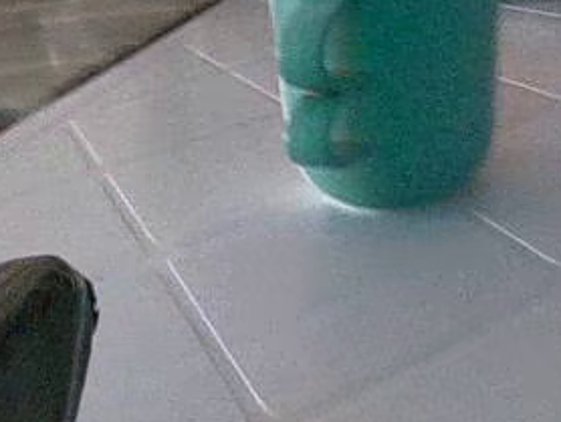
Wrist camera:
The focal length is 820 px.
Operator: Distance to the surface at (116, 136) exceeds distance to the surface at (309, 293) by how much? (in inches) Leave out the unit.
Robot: 6.7
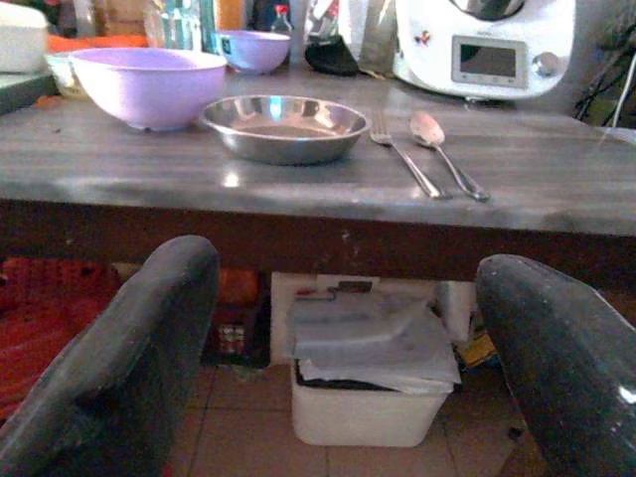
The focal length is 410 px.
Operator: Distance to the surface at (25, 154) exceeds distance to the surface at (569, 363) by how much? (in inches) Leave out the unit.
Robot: 9.8
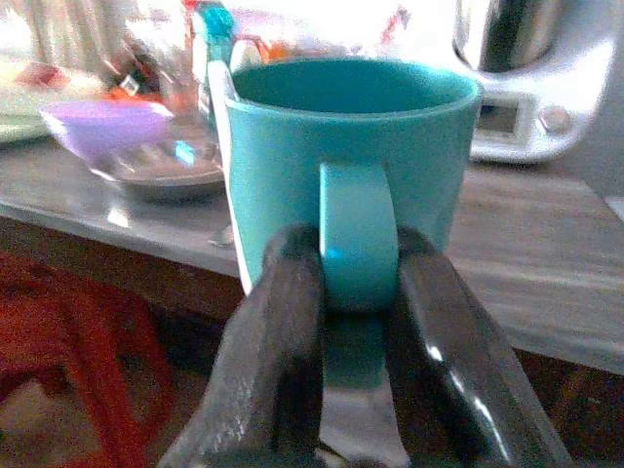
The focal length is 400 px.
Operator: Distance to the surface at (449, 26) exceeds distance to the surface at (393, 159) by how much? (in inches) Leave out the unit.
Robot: 21.1
